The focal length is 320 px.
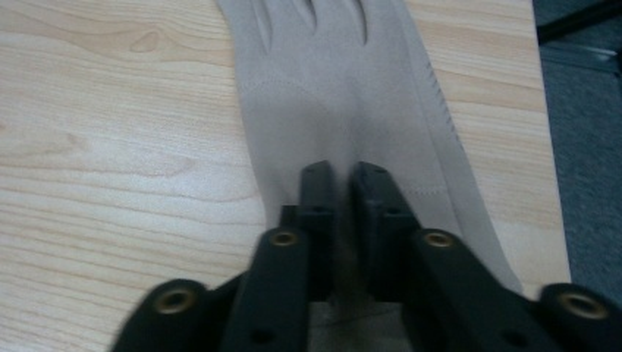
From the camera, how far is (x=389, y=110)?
4.61 inches

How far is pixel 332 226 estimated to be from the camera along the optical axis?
76mm

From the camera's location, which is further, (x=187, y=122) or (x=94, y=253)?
(x=187, y=122)

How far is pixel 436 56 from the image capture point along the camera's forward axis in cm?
15.2

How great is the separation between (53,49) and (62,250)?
102 millimetres

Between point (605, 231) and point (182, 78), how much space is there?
985 mm

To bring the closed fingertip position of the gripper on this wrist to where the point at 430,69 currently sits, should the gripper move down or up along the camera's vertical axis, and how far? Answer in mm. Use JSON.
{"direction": "up", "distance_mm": 51}

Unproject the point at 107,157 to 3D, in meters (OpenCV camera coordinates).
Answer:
(-0.080, -0.007, 0.126)

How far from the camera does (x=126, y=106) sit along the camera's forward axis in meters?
0.137

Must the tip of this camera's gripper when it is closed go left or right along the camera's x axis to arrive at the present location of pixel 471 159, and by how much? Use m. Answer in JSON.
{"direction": "right", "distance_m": 0.053}

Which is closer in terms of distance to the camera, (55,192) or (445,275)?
(445,275)

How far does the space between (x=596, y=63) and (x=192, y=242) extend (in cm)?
130.4

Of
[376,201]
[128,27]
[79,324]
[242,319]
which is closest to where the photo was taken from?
[242,319]

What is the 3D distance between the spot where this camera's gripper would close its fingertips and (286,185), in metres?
0.020

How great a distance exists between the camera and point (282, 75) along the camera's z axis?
12.9 cm

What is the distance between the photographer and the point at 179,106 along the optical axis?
0.137 metres

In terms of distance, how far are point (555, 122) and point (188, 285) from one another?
3.578 ft

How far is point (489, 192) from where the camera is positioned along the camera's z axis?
12.0 cm

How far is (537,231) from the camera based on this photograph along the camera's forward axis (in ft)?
0.378

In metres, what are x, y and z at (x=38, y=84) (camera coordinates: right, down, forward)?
(-0.121, -0.041, 0.141)

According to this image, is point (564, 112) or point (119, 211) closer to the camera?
point (119, 211)

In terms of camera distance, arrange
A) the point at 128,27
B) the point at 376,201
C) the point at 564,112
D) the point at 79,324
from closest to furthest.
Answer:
the point at 376,201, the point at 79,324, the point at 128,27, the point at 564,112

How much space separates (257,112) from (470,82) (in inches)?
3.85

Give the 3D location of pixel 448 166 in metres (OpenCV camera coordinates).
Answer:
(0.046, -0.003, 0.106)

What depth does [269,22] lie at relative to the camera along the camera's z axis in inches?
5.89

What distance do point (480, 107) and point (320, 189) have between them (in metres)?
0.096

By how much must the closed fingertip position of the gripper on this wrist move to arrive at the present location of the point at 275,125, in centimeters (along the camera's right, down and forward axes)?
(-2.2, -2.5, 0.3)
